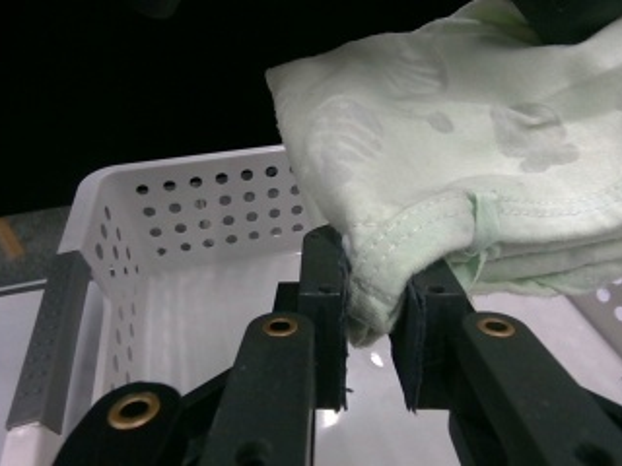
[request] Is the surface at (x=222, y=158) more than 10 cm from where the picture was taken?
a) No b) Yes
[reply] b)
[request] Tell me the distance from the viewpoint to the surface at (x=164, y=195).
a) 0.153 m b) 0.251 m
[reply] b)
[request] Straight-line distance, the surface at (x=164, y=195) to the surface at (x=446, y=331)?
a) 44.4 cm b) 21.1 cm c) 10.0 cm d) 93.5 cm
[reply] b)
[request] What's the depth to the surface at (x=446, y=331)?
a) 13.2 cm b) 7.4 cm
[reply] b)
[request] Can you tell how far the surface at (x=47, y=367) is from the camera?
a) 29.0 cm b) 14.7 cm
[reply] b)
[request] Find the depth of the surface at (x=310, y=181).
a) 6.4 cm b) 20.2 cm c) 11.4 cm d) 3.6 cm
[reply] c)
